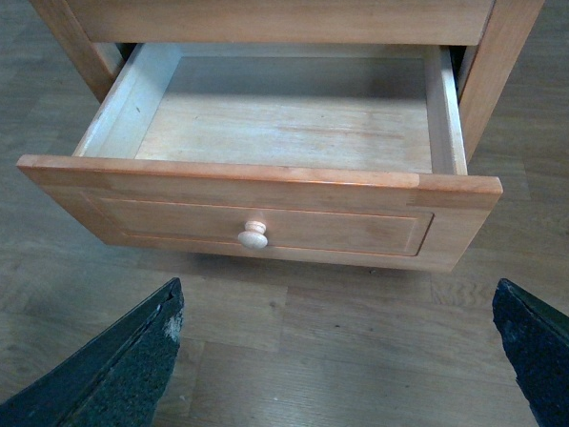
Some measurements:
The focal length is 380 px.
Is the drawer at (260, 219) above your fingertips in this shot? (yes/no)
Yes.
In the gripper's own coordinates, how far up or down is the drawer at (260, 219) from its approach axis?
In the gripper frame, the vertical correction needed to align with the drawer at (260, 219) is 10.2 centimetres down.
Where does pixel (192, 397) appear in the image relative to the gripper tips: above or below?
Pixel (192, 397) appears below the gripper tips in the image.
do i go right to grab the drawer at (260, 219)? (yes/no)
No
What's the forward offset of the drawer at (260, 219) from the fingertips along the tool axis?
Measured along the approach axis, the fingertips are short of the drawer at (260, 219) by 19.3 centimetres.
